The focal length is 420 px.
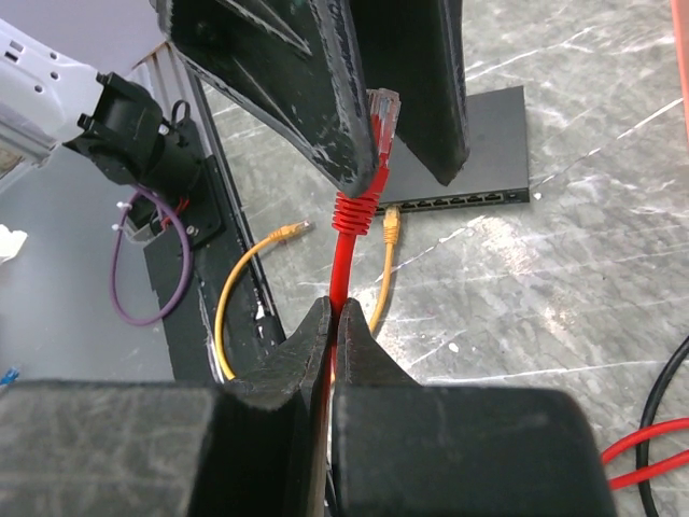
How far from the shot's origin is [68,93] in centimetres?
37.0

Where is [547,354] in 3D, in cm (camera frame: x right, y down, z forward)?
(14.1, 7.1, 30.5)

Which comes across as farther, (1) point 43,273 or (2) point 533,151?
(1) point 43,273

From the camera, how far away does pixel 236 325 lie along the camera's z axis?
42.5 cm

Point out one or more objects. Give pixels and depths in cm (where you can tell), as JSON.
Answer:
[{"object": "red plug", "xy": [382, 113], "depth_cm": 11.8}, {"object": "red cable", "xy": [342, 270]}]

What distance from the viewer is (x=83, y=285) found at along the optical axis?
1.780 ft

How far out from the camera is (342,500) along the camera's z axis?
0.096ft

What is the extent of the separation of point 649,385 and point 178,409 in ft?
1.075

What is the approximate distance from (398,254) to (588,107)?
0.204 m

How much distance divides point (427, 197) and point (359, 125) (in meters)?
0.265

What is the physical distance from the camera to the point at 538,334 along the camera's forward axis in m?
0.312

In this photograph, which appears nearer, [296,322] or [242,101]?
[242,101]

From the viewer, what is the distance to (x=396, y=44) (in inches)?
5.23

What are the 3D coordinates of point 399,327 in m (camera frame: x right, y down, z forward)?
(0.040, 0.060, 0.357)

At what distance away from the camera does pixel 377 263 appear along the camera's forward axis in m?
0.386

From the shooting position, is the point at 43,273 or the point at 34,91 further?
the point at 43,273

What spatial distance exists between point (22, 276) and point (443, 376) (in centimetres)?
62.1

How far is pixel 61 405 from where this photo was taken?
0.109ft
